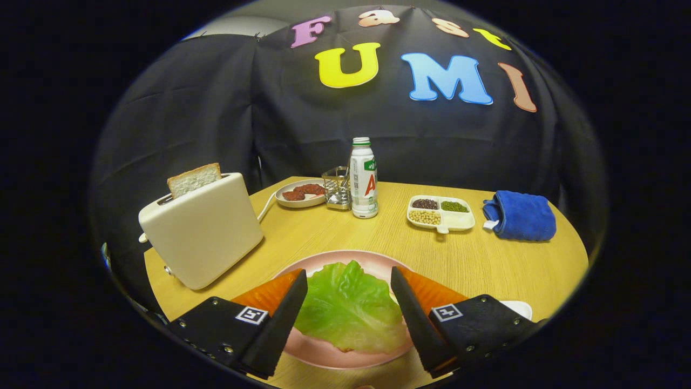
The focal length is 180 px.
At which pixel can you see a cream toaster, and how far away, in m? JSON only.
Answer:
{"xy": [202, 233], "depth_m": 0.199}

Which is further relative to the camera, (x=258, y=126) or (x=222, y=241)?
(x=258, y=126)

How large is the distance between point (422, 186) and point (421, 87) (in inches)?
18.24

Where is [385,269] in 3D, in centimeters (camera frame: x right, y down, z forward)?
(5.0, 11.2, 23.6)

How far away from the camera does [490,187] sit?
57.6 centimetres

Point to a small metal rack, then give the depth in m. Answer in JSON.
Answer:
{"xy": [337, 187], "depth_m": 0.457}

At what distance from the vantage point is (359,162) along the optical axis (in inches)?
14.71

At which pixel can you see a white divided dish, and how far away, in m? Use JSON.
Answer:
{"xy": [441, 213], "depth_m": 0.374}

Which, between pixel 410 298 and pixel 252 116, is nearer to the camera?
pixel 410 298

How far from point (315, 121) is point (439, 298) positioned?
832 millimetres

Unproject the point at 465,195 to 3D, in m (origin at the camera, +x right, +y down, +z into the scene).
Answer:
(0.379, -0.023, 0.496)

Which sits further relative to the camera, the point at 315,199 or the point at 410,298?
the point at 315,199

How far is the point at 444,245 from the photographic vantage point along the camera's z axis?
0.972 feet

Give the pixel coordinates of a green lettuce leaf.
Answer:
[349, 308]

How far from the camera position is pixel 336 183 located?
1.495ft

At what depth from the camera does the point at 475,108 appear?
46.9cm

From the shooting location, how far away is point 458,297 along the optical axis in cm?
8.0

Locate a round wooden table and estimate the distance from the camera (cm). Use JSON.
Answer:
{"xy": [485, 259], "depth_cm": 23.0}

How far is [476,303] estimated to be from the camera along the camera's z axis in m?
0.062

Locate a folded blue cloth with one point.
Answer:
(521, 216)

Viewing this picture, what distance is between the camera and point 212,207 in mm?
218

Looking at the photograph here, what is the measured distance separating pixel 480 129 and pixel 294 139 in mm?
842

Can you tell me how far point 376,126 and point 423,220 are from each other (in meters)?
0.495
